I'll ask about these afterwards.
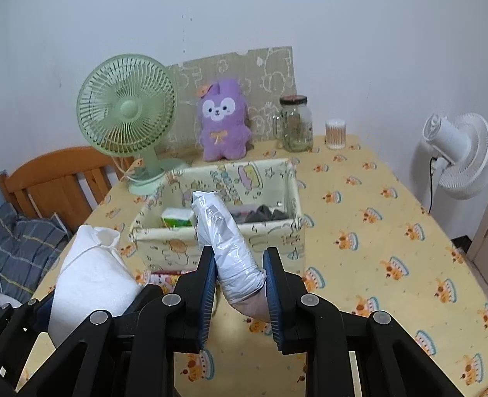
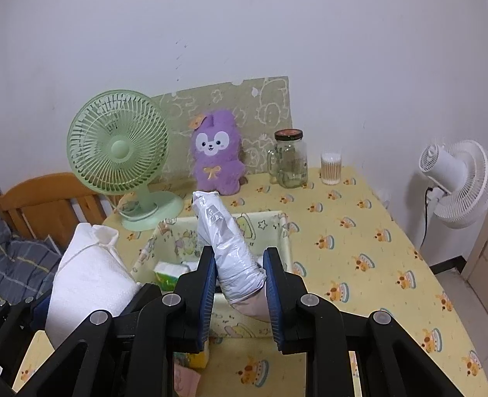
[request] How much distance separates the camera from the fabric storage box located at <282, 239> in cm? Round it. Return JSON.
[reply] {"estimate_cm": 30}
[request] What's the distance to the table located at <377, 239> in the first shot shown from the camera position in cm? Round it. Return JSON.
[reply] {"estimate_cm": 31}
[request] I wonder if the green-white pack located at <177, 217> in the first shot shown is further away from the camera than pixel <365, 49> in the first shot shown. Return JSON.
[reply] {"estimate": false}
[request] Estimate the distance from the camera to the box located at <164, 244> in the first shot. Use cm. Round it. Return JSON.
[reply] {"estimate_cm": 25}
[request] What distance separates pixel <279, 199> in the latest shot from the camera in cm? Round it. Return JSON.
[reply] {"estimate_cm": 57}
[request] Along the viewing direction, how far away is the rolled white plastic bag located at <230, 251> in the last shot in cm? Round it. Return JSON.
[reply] {"estimate_cm": 11}
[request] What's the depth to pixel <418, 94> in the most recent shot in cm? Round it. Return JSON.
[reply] {"estimate_cm": 57}
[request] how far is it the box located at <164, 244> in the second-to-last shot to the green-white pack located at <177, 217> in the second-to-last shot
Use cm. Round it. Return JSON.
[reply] {"estimate_cm": 5}
